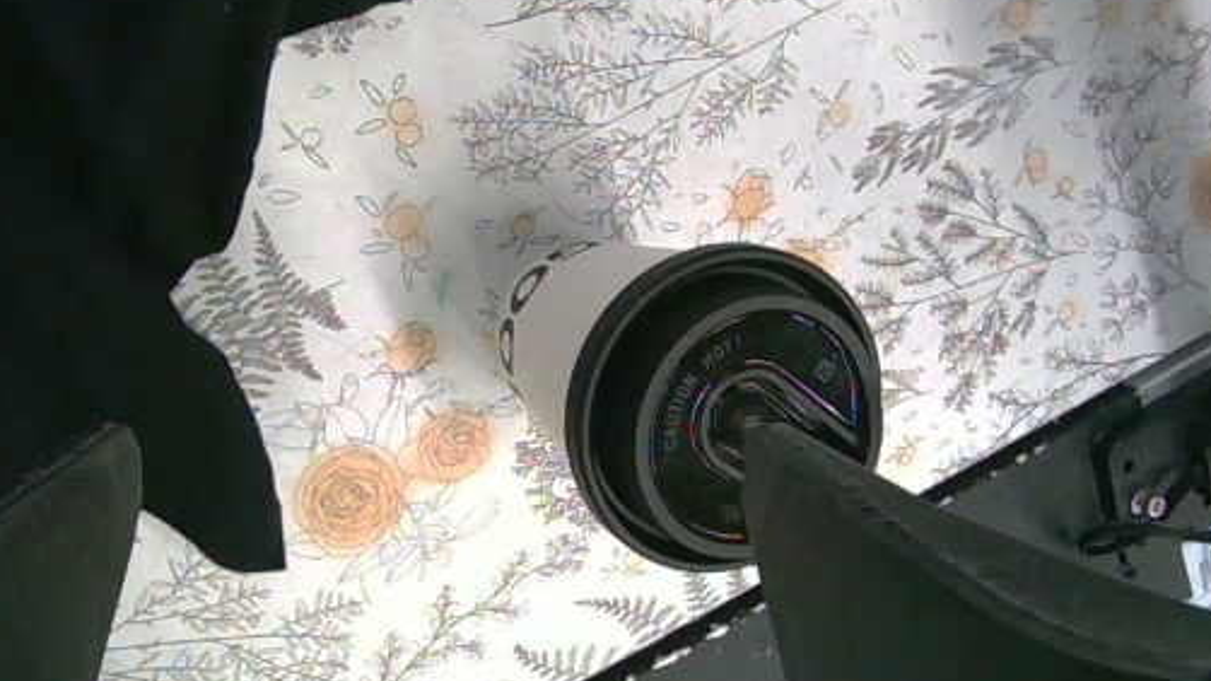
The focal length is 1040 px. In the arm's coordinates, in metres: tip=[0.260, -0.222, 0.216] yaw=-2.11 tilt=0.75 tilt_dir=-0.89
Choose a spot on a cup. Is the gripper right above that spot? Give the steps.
Cup: at (671, 351)
Spot straight below the gripper: (263, 256)
Error right in the image ≈ 0.082 m
Error up in the image ≈ -0.010 m
Image right, in the arm's axes = (cos(yaw), sin(yaw)) = (cos(-2.11), sin(-2.11)) = (-0.513, -0.858)
Image up, in the arm's axes = (-sin(yaw), cos(yaw)) = (0.858, -0.513)
Move = error right × image right + error up × image up = 0.082 × (-0.513, -0.858) + (-0.010) × (0.858, -0.513) = (-0.051, -0.065) m
Goal = tip + move = (0.260, -0.222) + (-0.051, -0.065) = (0.209, -0.287) m
Length of the move = √((-0.051)² + (-0.065)²) = 0.083 m
Lined up (within 0.02 m)? 0.083 ≥ 0.02, so no
